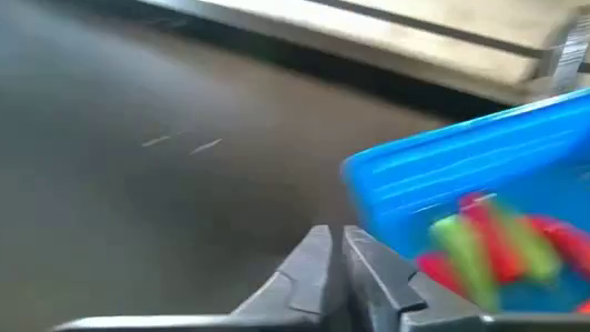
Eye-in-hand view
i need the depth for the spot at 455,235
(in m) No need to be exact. It's 0.18 m away.
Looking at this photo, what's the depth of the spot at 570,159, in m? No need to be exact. About 0.20 m from the camera.
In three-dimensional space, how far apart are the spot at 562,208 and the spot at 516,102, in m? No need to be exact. Close to 0.07 m.
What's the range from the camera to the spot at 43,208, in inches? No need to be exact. Around 8 in.
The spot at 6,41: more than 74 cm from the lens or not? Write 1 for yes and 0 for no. 0
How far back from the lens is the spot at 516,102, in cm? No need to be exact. Close to 23 cm.
